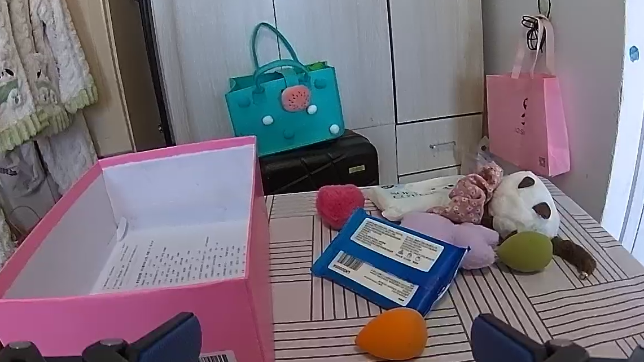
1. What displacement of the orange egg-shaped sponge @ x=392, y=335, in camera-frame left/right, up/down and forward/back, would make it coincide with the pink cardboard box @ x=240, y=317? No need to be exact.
97 mm left, 27 mm up, 58 mm back
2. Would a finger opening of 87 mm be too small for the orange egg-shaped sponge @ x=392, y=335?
No
